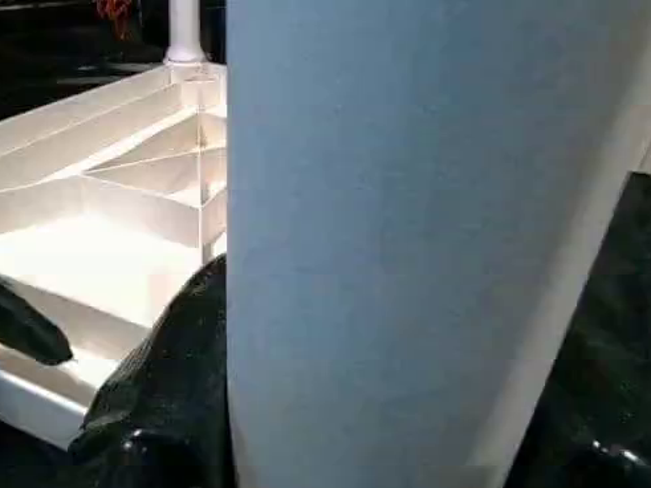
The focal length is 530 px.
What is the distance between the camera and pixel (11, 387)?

roughly 24.2 cm

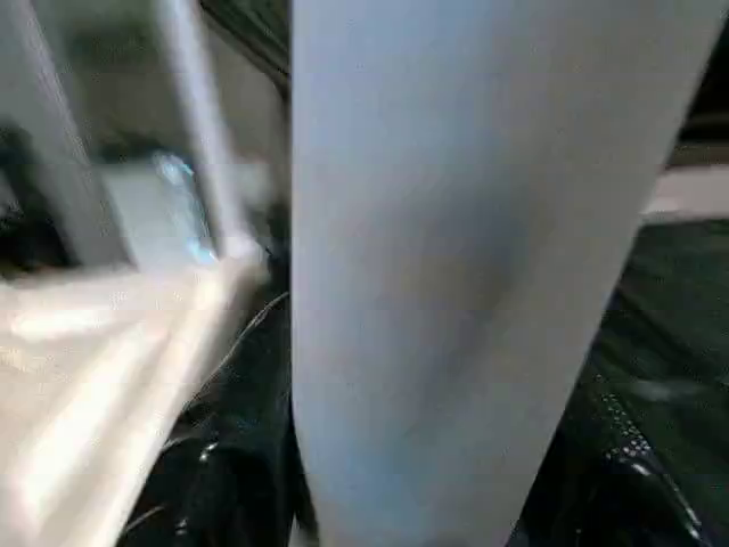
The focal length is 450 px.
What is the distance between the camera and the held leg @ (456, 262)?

roughly 5.2 cm

